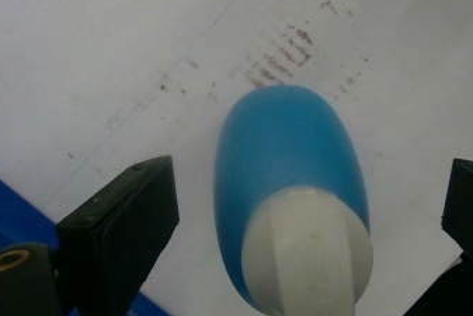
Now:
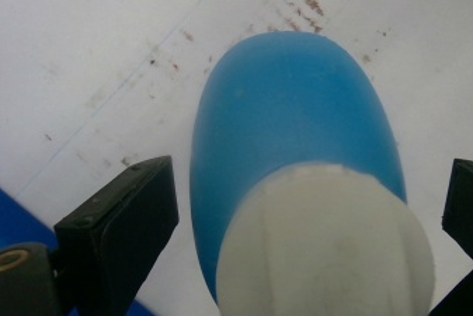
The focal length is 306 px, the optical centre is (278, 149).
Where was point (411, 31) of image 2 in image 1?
[390, 57]
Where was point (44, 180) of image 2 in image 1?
[66, 193]
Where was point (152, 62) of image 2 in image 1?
[162, 87]
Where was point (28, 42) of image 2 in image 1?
[53, 72]
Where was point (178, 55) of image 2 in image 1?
[186, 81]
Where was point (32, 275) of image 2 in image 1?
on the gripper
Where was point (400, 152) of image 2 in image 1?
[383, 162]
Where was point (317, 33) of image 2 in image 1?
[307, 59]
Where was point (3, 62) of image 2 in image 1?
[31, 90]
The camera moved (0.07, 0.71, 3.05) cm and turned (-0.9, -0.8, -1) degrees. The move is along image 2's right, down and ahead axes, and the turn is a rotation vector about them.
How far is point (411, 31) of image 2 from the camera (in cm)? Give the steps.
Same point in image 1: (390, 57)
Lens distortion: small
Without the rotation = (390, 57) rotated by (0.9, 0.8, 1) degrees = (397, 53)
Shift in y = 53 - 31 = 22 px
Pixels from centre = 53 - 149 = -96 px
Depth = (focal length * move down - pixels from centre * move ahead) / shift = (306 * 0.71 - (-96) * 3.05) / 22 = (217.26 - (-292.8)) / 22 = 510.06 / 22 = 23.2 cm
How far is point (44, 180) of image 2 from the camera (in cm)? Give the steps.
Same point in image 1: (66, 193)
Lens distortion: small
Without the rotation = (66, 193) rotated by (0.9, 0.8, 1) degrees = (72, 184)
Shift in x = 72 - 44 = 28 px
Pixels from centre = 72 - 278 = -206 px
Depth = (focal length * move right - pixels from centre * move ahead) / shift = (306 * 0.07 - (-206) * 3.05) / 28 = (21.42 - (-628.3)) / 28 = 649.72 / 28 = 23.2 cm
